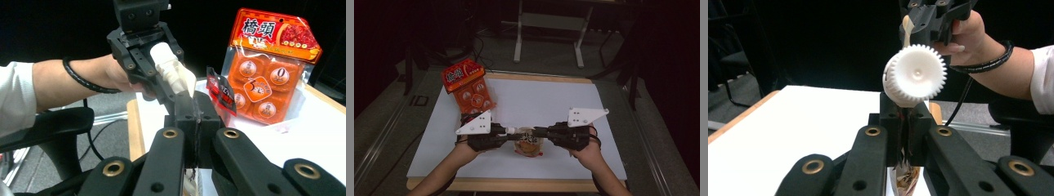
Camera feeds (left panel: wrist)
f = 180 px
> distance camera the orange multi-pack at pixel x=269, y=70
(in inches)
15.5 in
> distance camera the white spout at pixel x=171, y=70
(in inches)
5.6 in
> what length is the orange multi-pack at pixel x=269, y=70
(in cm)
24.0 cm
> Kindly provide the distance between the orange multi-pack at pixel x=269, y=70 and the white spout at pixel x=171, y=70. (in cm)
33.5 cm
